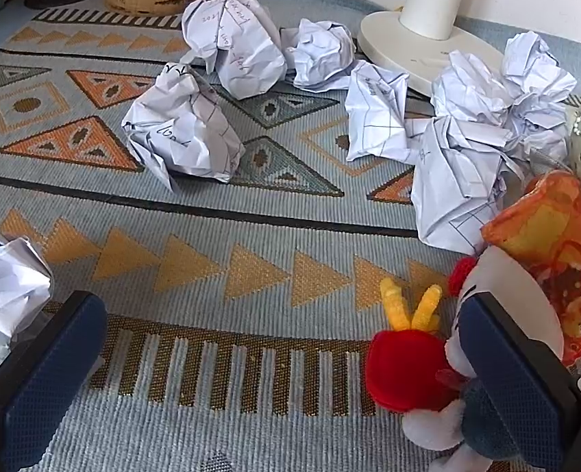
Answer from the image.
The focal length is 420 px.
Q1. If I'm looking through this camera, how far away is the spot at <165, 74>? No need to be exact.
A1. 177 millimeters

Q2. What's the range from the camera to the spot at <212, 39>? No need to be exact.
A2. 220 millimeters

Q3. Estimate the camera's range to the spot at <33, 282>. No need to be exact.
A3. 104 millimeters

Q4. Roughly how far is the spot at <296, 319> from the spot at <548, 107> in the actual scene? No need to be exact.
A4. 220 millimeters

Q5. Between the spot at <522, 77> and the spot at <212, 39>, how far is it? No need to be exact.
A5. 223 millimeters

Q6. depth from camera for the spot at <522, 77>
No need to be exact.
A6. 262 millimeters

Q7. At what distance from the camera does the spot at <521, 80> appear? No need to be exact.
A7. 263 millimeters

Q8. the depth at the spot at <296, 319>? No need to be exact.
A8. 162 millimeters

